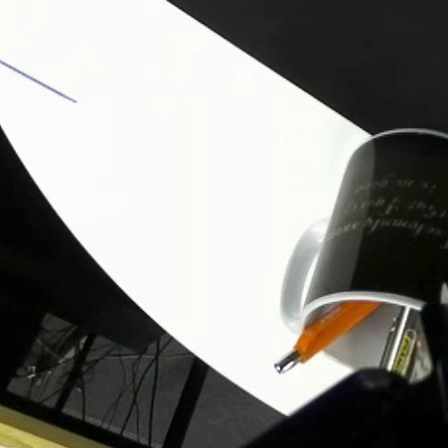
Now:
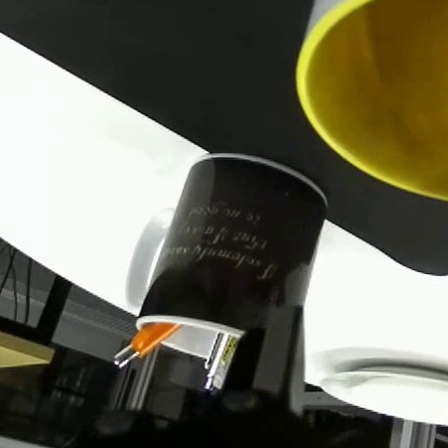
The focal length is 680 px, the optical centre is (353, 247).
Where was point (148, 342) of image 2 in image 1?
[313, 344]
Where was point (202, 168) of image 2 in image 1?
[365, 149]
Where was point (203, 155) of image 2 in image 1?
[365, 139]
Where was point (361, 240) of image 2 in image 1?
out of view
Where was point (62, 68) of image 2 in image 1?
[224, 39]
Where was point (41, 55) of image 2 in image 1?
[205, 24]
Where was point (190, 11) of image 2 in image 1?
out of view
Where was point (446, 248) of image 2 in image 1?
out of view
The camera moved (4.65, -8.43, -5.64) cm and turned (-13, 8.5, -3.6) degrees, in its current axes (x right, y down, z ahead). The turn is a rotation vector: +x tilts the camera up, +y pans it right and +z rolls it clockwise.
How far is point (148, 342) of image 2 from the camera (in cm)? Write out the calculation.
Same point in image 1: (313, 344)
Lens distortion: small
With the camera's turn undone = (313, 344) rotated by (13, -8.5, 3.6) degrees = (209, 183)
Shift in y = 183 - 342 = -159 px
Pixels from centre = 183 - 247 = -64 px
Depth = (focal length · move down - pixels from centre · move ahead) / shift = (680 · (-8.43) - (-64) · (-5.64)) / (-159) = (-5732.4 - 360.96) / (-159) = -6093.36 / (-159) = 38.3 cm
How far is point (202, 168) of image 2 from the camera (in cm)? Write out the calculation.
Same point in image 1: (365, 149)
Lens distortion: small
With the camera's turn undone = (365, 149) rotated by (13, -8.5, 3.6) degrees = (273, -21)
Shift in y = -21 - 168 = -189 px
Pixels from centre = -21 - 247 = -268 px
Depth = (focal length · move down - pixels from centre · move ahead) / shift = (680 · (-8.43) - (-268) · (-5.64)) / (-189) = (-5732.4 - 1511.52) / (-189) = -7243.92 / (-189) = 38.3 cm
